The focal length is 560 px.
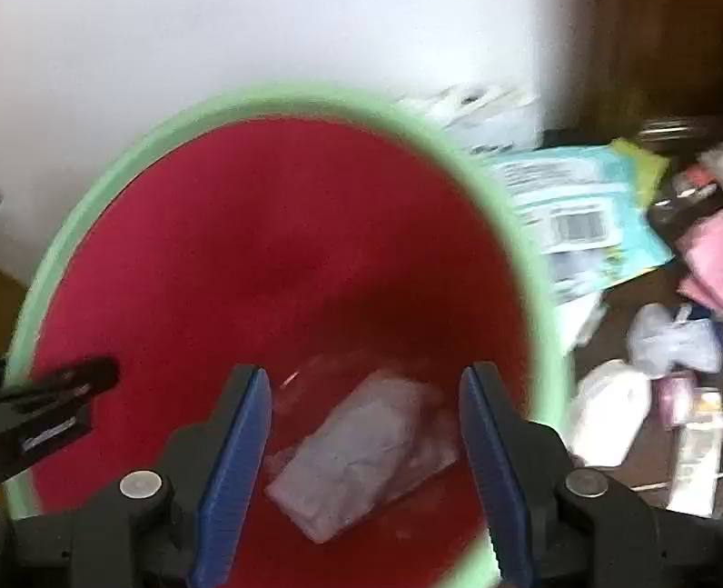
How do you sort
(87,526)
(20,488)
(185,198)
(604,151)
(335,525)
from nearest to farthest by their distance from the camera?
(87,526), (20,488), (185,198), (335,525), (604,151)

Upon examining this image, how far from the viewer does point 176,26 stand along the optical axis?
0.39 meters

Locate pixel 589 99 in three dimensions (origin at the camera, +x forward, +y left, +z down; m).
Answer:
(0.409, -0.186, -0.155)

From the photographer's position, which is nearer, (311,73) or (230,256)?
(230,256)

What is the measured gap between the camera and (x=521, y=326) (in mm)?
193

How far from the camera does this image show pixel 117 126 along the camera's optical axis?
18.91 inches

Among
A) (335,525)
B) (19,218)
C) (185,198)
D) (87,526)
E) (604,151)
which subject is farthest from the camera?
(19,218)

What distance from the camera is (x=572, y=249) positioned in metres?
0.38

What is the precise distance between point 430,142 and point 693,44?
0.30 m

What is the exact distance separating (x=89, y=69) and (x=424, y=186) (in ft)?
1.18

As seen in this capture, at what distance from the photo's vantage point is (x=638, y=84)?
0.39 metres

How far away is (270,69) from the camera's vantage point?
16.95 inches

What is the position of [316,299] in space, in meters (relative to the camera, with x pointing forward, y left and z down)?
(0.365, 0.029, 0.004)

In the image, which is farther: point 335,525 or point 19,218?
point 19,218

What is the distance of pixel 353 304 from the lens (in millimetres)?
367

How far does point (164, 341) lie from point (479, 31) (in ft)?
1.05

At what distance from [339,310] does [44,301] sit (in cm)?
19.3

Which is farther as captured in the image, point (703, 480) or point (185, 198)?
point (703, 480)

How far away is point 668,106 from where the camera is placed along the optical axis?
1.370ft

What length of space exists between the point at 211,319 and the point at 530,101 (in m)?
0.29

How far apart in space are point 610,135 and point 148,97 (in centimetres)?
41.6

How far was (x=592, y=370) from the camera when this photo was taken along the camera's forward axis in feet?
1.35

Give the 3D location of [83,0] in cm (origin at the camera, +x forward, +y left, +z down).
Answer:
(35.6, 22.3, -22.5)
